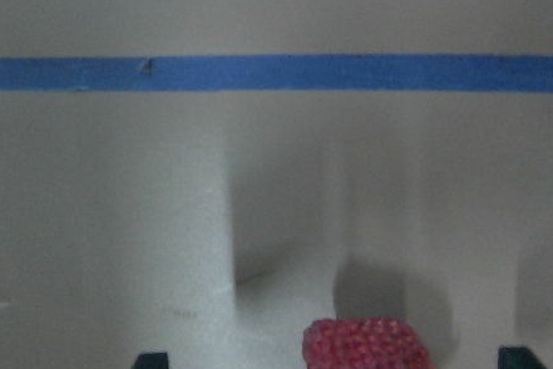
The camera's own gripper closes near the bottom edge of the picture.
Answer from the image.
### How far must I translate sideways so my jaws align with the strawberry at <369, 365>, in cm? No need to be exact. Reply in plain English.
From here, 1 cm right.

